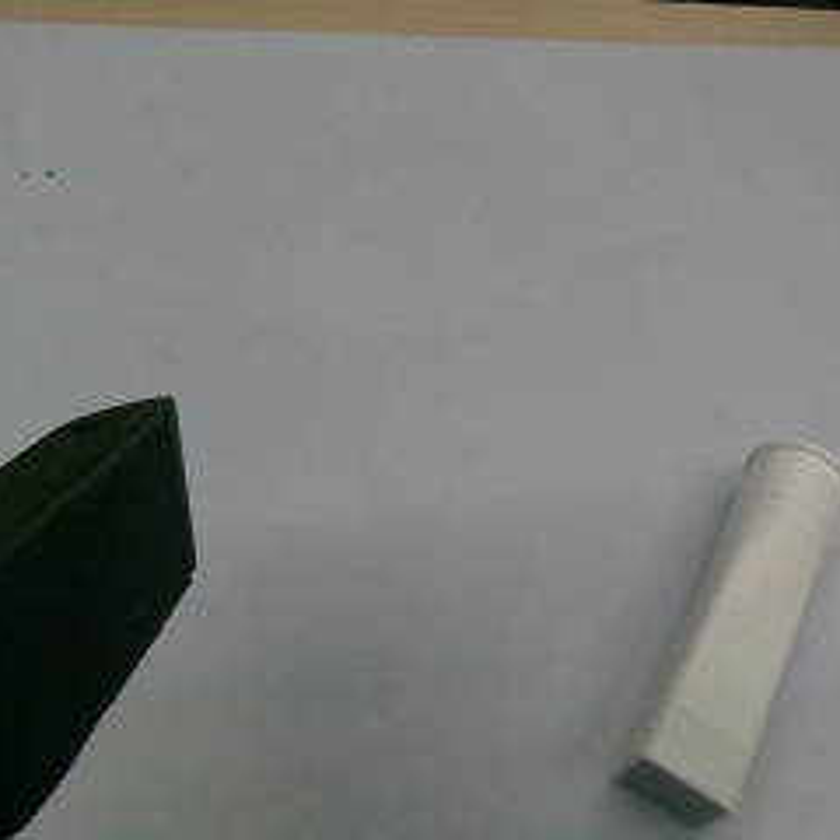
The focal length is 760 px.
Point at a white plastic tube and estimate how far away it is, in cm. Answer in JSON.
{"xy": [740, 628], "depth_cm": 15.6}
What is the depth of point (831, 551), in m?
0.199
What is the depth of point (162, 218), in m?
0.236
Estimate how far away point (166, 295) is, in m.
0.217
